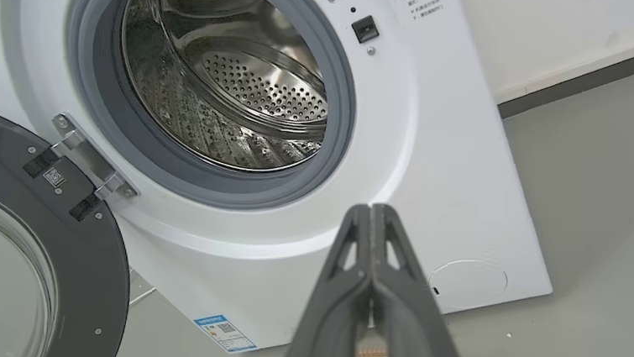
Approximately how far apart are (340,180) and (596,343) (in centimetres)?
42.0

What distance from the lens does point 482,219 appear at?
51.9cm

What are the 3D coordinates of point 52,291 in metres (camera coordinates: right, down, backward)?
(-0.323, 0.139, -0.534)

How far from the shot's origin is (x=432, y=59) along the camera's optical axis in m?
0.412

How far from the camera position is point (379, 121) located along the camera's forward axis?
487mm

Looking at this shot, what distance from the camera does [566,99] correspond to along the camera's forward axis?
98.2 centimetres

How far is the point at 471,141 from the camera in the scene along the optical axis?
0.456m

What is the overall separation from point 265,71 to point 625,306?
0.759 m

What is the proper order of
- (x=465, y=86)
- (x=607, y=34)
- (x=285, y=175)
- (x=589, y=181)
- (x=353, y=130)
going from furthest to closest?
(x=607, y=34), (x=589, y=181), (x=285, y=175), (x=353, y=130), (x=465, y=86)

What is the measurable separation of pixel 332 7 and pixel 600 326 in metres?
0.554

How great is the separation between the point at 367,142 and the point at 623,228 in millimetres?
482

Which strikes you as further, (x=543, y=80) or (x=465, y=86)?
(x=543, y=80)

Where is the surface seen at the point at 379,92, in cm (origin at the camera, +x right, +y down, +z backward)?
(6.9, -9.7, -46.6)

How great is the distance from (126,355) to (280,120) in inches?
28.48

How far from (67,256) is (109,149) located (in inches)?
5.88

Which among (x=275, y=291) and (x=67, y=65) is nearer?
(x=67, y=65)

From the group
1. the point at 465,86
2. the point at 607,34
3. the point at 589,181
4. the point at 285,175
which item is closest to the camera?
the point at 465,86

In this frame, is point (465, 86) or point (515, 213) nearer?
point (465, 86)

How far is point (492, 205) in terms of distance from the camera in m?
0.502

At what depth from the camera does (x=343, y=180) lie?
0.546m

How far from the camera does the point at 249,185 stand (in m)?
0.623

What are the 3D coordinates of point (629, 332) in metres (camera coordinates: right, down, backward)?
(0.425, 0.210, -0.510)

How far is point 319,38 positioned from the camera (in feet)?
1.461
